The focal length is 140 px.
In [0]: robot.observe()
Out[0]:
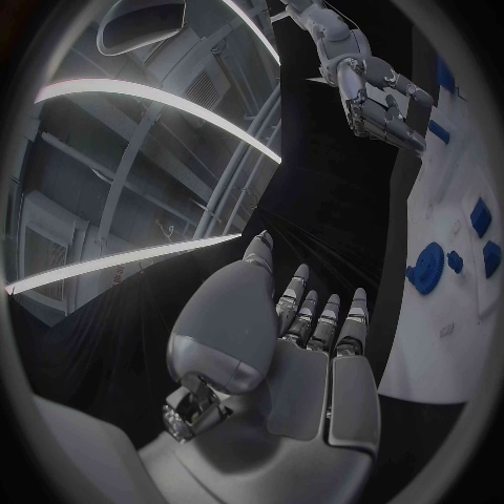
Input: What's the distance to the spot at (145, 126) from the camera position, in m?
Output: 1.191
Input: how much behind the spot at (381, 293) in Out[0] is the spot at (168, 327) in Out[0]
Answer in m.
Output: 0.414
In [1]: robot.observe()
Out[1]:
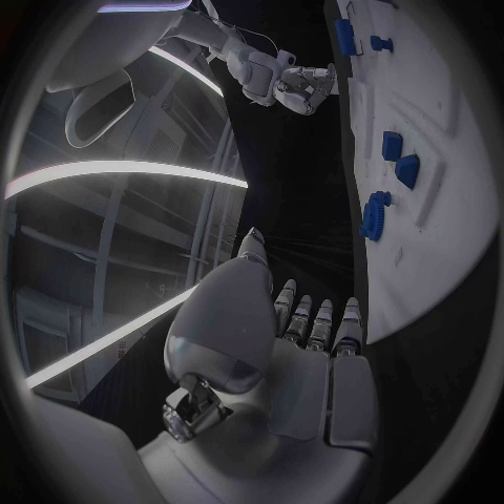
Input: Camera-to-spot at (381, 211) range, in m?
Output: 0.138
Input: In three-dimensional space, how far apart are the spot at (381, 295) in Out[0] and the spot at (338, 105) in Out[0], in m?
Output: 1.156
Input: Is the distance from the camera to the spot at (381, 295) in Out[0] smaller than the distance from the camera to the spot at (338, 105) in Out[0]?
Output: yes
